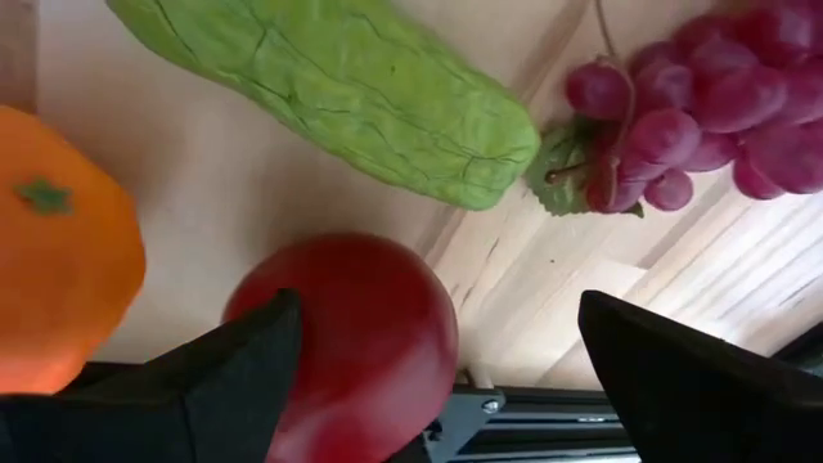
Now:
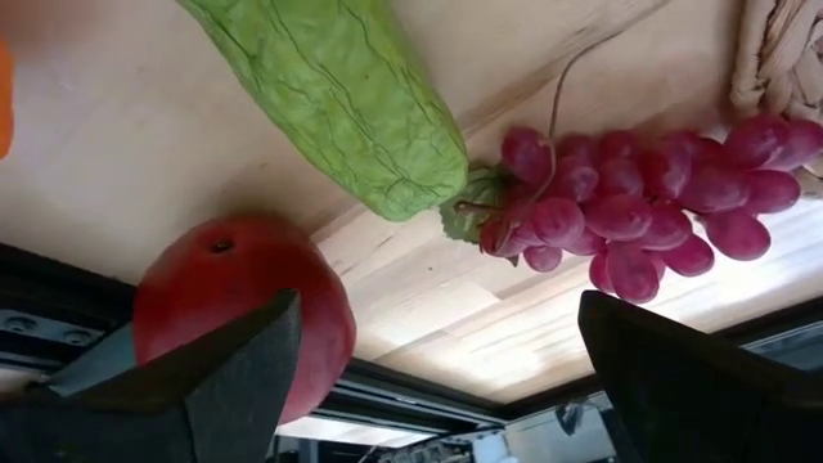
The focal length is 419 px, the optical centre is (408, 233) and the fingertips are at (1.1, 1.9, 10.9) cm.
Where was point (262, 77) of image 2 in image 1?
[304, 113]
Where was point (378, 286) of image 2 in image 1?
[505, 300]
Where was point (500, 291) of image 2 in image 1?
[643, 259]
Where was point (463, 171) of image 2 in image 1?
[531, 126]
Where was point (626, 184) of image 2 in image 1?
[732, 63]
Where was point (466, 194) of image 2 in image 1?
[553, 163]
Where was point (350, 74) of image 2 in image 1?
[377, 73]
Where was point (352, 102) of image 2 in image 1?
[391, 99]
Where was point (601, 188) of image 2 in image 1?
[700, 81]
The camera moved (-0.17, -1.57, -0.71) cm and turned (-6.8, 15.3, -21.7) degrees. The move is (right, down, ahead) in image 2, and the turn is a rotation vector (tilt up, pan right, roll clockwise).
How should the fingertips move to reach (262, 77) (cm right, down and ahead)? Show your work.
Match in image 1: (304, 113)
Lens distortion: small
Corrected for the turn = (304, 113) rotated by (6.8, -15.3, 21.7) degrees = (240, -15)
Parallax in y = -15 - 77 = -92 px
Pixels from centre = -15 - 233 = -248 px
Depth = (focal length × move down - pixels from centre × move ahead) / parallax = (419 × (-1.57) - (-248) × (-0.71)) / (-92) = (-657.83 - 176.08) / (-92) = -833.91 / (-92) = 9.1 cm
Right of the camera = (x - centre x) × depth / focal length = (262 - 408) × 9.1 / 419 = -3.2 cm
Down from the camera = (y - centre y) × depth / focal length = (77 - 233) × 9.1 / 419 = -3.4 cm
From the fingertips = (right, down, depth) - fingertips = (-3.2, -3.4, 9.1) - (1.1, 1.9, 10.9) = (-4.3, -5.3, -1.8) cm
Between the fingers? no
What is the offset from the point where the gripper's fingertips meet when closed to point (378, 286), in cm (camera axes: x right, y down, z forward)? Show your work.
Match in image 1: (505, 300)
Lens distortion: small
Corrected for the turn = (505, 300) rotated by (6.8, -15.3, 21.7) degrees = (372, 259)
Parallax in y = 259 - 286 = -27 px
Pixels from centre = 259 - 233 = 26 px
Depth = (focal length × move down - pixels from centre × move ahead) / parallax = (419 × (-1.57) - 26 × (-0.71)) / (-27) = (-657.83 - (-18.46)) / (-27) = -639.37 / (-27) = 23.7 cm
Right of the camera = (x - centre x) × depth / focal length = (378 - 408) × 23.7 / 419 = -1.7 cm
Down from the camera = (y - centre y) × depth / focal length = (286 - 233) × 23.7 / 419 = 3.0 cm
From the fingertips = (right, down, depth) - fingertips = (-1.7, 3.0, 23.7) - (1.1, 1.9, 10.9) = (-2.8, 1.1, 12.8) cm
Between the fingers? no
